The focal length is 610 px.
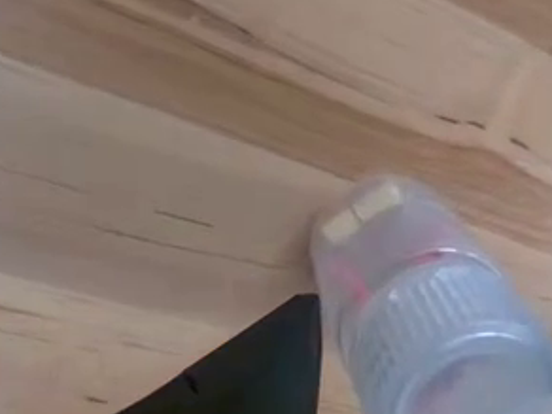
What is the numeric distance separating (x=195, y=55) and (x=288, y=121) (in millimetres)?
22

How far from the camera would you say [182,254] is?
14.0 cm

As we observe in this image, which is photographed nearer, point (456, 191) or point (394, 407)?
point (394, 407)

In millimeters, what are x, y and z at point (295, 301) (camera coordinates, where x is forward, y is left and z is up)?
(104, -4, -16)

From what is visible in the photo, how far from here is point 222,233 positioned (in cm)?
13.9

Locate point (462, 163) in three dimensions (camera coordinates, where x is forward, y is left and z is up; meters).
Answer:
(0.137, -0.043, 0.010)

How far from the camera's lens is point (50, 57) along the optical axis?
123mm

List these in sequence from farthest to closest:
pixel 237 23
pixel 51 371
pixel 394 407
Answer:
pixel 51 371
pixel 237 23
pixel 394 407

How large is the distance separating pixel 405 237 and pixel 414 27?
1.73 inches

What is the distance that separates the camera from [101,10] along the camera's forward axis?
0.395 ft

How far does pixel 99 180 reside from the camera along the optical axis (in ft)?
0.43

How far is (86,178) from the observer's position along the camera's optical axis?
13.2 cm

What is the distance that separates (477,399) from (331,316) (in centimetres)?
3.9

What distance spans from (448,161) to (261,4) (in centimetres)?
5.3

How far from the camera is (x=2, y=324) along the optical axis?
142 mm

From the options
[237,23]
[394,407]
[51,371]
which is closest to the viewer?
[394,407]

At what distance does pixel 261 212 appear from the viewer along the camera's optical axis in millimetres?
138

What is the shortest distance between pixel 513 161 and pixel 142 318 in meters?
0.09

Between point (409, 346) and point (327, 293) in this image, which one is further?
point (327, 293)

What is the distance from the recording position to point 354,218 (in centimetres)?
13.4

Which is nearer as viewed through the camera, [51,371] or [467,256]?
[467,256]

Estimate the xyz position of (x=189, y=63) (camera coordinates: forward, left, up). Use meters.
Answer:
(0.125, 0.016, 0.028)

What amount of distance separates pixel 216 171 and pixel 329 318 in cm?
3.9
